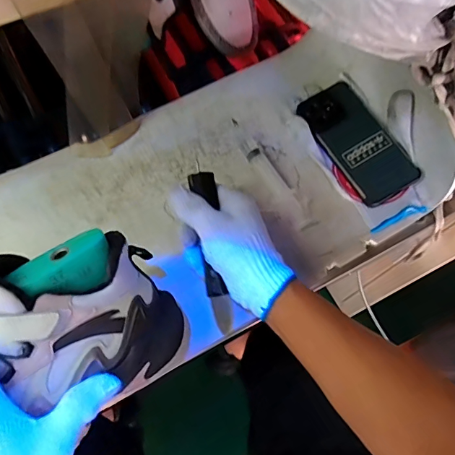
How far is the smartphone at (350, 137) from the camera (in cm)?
53.5
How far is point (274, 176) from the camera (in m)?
0.517
